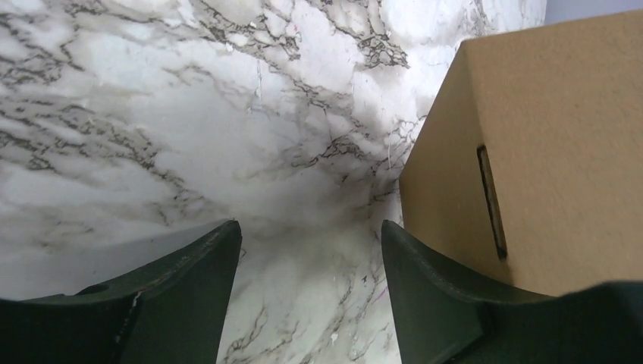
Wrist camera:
the surface at 475,274 distance from lens ... 86 mm
the surface at 396,136 vs the surface at 188,328 nearer ... The surface at 188,328
the surface at 55,205 depth value ... 102 mm
depth at the surface at 171,31 ... 122 mm
the surface at 294,318 distance from lens ... 192 mm
real distance the surface at 171,31 to the surface at 396,136 ... 179 mm
distance camera to the surface at 539,124 ... 88 mm
